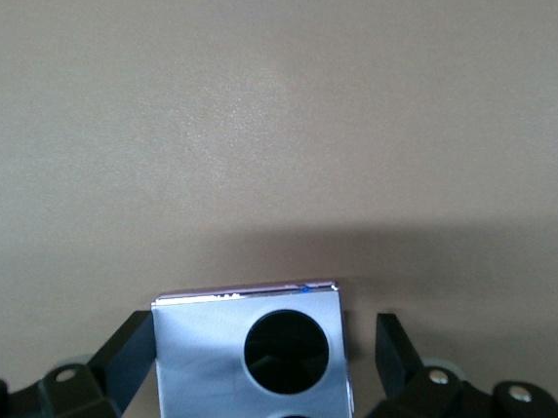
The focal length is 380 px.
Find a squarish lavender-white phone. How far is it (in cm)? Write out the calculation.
Position in the image: (254, 350)
Opposite edges: (156, 363), (343, 348)
Size in pixels = √((343 - 156)² + (363 - 348)²) = 188 px
Physical size ≈ 7.3 cm
Depth = focal length · physical size / size in pixels = 380 · 7.3 / 188 = 14.8 cm
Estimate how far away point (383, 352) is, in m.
0.136
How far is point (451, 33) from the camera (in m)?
0.162
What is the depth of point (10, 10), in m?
0.172
